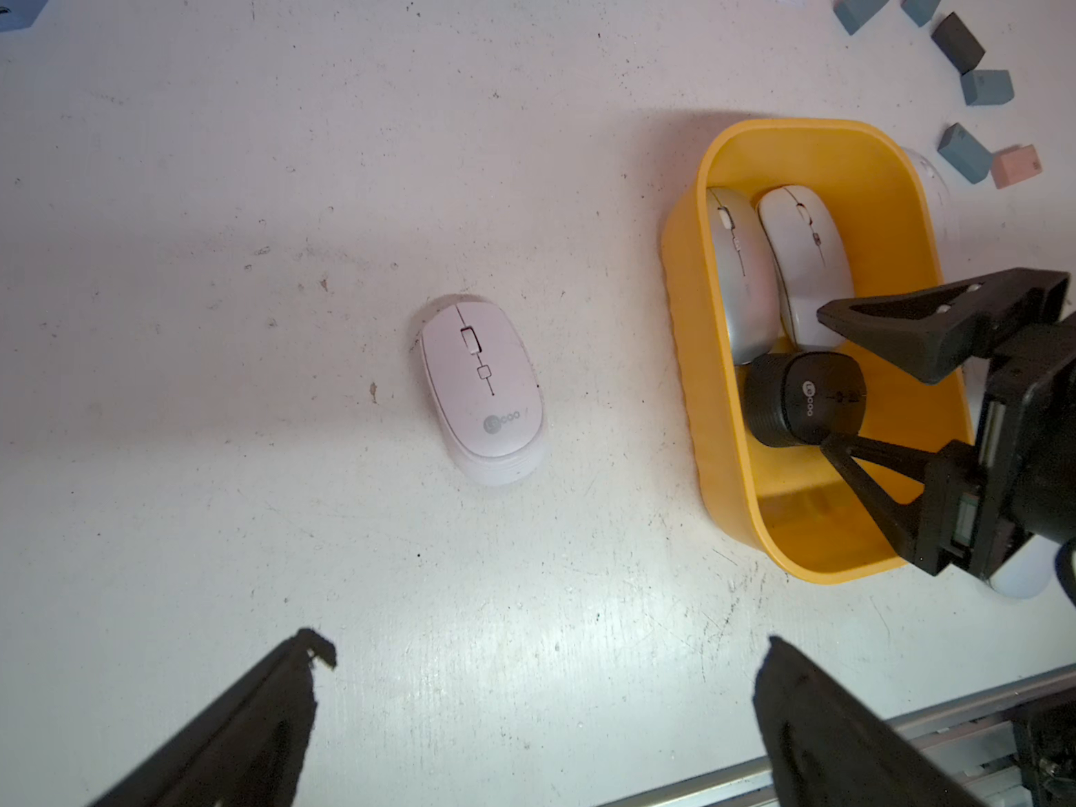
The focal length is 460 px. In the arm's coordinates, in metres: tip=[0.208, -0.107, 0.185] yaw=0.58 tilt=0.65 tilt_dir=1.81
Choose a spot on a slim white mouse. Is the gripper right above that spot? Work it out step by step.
Slim white mouse: at (474, 354)
Where the gripper would land: (457, 545)
Error right in the image ≈ 0.005 m
Error up in the image ≈ 0.099 m
Image right, in the arm's axes = (cos(yaw), sin(yaw)) = (cos(0.58), sin(0.58)) = (0.836, 0.548)
Image up, in the arm's axes = (-sin(yaw), cos(yaw)) = (-0.548, 0.836)
Move = error right × image right + error up × image up = 0.005 × (0.836, 0.548) + 0.099 × (-0.548, 0.836) = (-0.050, 0.086) m
New position = tip + move = (0.208, -0.107) + (-0.050, 0.086) = (0.158, -0.021) m
Length of the move = √((-0.050)² + 0.086²) = 0.099 m
Lined up (within 0.02 m)? 0.099 ≥ 0.02, so no
